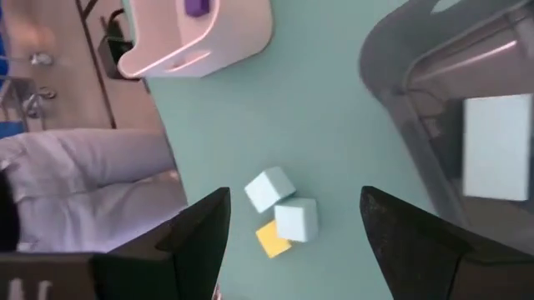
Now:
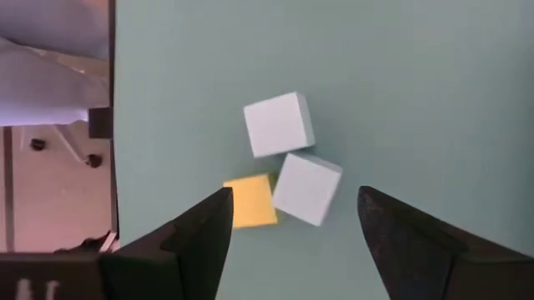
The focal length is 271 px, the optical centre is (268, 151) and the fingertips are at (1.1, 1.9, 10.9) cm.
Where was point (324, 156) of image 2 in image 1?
[305, 195]
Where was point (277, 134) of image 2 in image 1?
[265, 196]
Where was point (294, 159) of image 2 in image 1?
[279, 207]
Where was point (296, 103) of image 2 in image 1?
[266, 175]
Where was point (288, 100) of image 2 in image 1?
[263, 174]
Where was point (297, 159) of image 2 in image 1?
[280, 207]
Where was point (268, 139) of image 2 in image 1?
[263, 200]
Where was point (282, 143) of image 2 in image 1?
[269, 201]
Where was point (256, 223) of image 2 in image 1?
[279, 252]
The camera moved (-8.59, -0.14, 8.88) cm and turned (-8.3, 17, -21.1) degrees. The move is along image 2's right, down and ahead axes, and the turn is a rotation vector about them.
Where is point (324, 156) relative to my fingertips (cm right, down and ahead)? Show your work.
Match in image 1: (305, 195)
Lens distortion: small
Without the rotation = (305, 195) rotated by (8.3, -17, 21.1) degrees = (215, 152)
Shift in x = 215 - 324 = -109 px
Pixels from centre = 215 - 268 = -53 px
Depth = (focal length * move right - pixels from centre * move ahead) / shift = (271 * (-8.59) - (-53) * 8.88) / (-109) = (-2327.89 - (-470.64)) / (-109) = -1857.25 / (-109) = 17.0 cm
Right of the camera = (x - centre x) * depth / focal length = (324 - 268) * 17.0 / 271 = 3.5 cm
Down from the camera = (y - centre y) * depth / focal length = (156 - 151) * 17.0 / 271 = 0.3 cm
From the fingertips = (right, down, depth) - fingertips = (3.5, 0.3, 17.0) - (1.1, 1.9, 10.9) = (2.4, -1.6, 6.1) cm
Would closing now pinch that exact spot? no
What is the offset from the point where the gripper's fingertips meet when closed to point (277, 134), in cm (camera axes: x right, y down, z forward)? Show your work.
Match in image 1: (265, 196)
Lens distortion: small
Without the rotation = (265, 196) rotated by (8.3, -17, 21.1) degrees = (174, 139)
Shift in x = 174 - 277 = -103 px
Pixels from centre = 174 - 268 = -94 px
Depth = (focal length * move right - pixels from centre * move ahead) / shift = (271 * (-8.59) - (-94) * 8.88) / (-103) = (-2327.89 - (-834.72)) / (-103) = -1493.17 / (-103) = 14.5 cm
Right of the camera = (x - centre x) * depth / focal length = (277 - 268) * 14.5 / 271 = 0.5 cm
Down from the camera = (y - centre y) * depth / focal length = (134 - 151) * 14.5 / 271 = -0.9 cm
From the fingertips = (right, down, depth) - fingertips = (0.5, -0.9, 14.5) - (1.1, 1.9, 10.9) = (-0.6, -2.8, 3.6) cm
Would closing now pinch that exact spot? no
